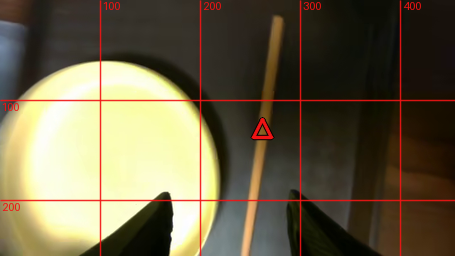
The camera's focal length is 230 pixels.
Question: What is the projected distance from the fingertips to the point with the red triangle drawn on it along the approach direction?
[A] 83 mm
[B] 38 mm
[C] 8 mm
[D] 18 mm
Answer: [A] 83 mm

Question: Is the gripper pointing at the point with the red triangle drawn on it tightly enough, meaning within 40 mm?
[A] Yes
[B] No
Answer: [A] Yes

